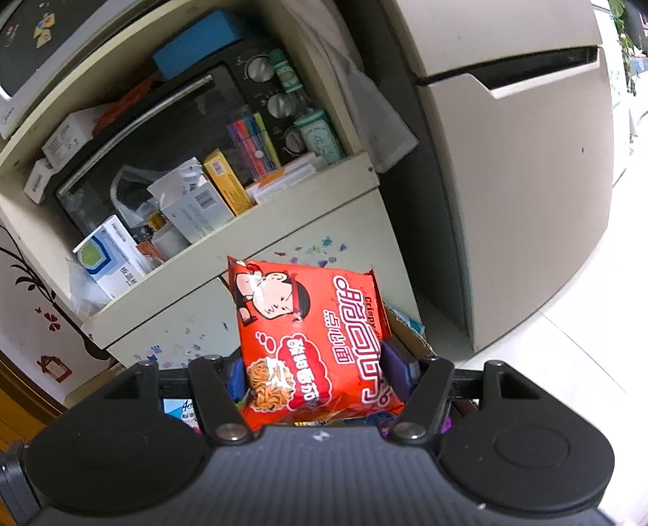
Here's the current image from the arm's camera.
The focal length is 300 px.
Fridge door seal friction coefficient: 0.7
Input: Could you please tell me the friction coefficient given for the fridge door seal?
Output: The friction coefficient given for the fridge door seal is 0.7.
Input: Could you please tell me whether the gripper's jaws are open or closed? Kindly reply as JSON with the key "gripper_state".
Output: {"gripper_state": "open"}
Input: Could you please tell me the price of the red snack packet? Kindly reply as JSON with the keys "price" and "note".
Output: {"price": null, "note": "The price cannot be told from the photo."}
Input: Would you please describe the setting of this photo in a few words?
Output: Indoors, in a home
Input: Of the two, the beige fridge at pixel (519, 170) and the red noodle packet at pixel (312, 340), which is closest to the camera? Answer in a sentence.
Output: Pretty sure it's the red noodle packet.
